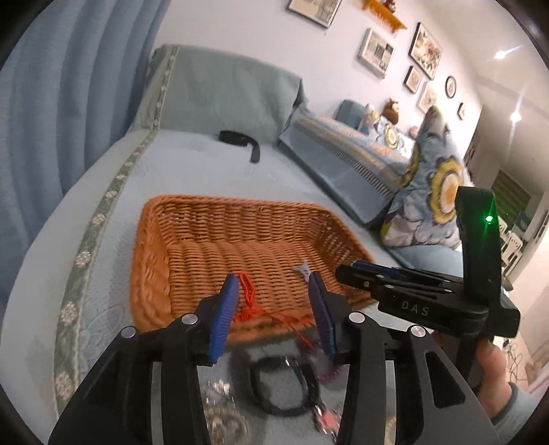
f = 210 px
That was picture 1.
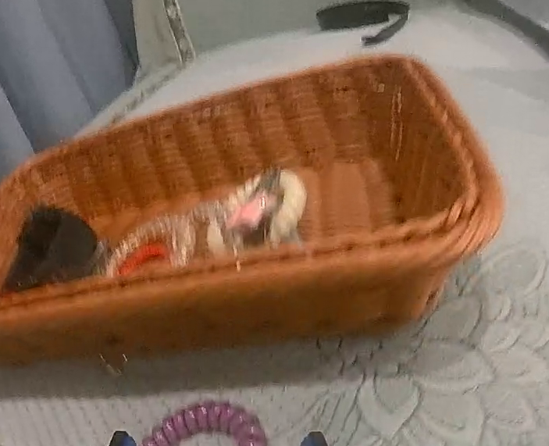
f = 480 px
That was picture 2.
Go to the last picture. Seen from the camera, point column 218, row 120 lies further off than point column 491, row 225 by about 173mm.
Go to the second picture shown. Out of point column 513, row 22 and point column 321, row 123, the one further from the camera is point column 513, row 22.
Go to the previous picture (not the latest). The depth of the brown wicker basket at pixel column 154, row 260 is 188mm.
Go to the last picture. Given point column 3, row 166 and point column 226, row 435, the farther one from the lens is point column 3, row 166.
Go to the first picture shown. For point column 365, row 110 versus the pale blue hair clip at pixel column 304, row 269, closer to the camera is the pale blue hair clip at pixel column 304, row 269.
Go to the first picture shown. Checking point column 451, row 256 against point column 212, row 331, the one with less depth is point column 212, row 331.
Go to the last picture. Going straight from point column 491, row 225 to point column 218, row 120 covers 209mm.
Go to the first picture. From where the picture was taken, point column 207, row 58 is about 726mm away.
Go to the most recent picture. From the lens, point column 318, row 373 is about 179mm away.
